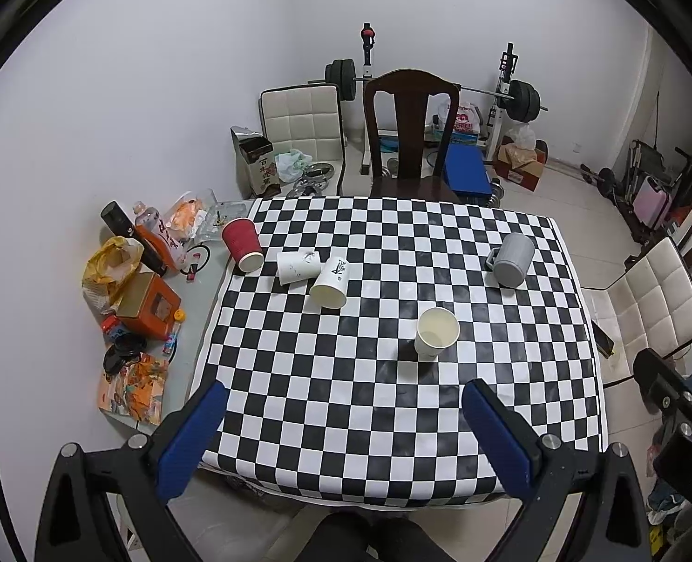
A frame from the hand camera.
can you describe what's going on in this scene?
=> a table with a black and white checkered cloth has a few cups and a grey mug on it, and two robot gripper arms with blue pads reach in from the near side. there are chairs around it and a cluttered side surface on the left. some weightlifting gear sits against the back wall.
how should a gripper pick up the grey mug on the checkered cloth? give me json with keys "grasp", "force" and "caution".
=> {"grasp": "close around the body or pinch the handle", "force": "firm but moderate", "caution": "it's lying on its side, so steady it in case it rolls"}
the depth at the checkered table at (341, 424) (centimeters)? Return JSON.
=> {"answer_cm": 46.8}
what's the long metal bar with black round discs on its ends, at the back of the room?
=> it's a barbell with weight plates, resting on a rack.
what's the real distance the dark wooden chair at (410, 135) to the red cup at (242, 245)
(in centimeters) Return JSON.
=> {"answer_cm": 99.2}
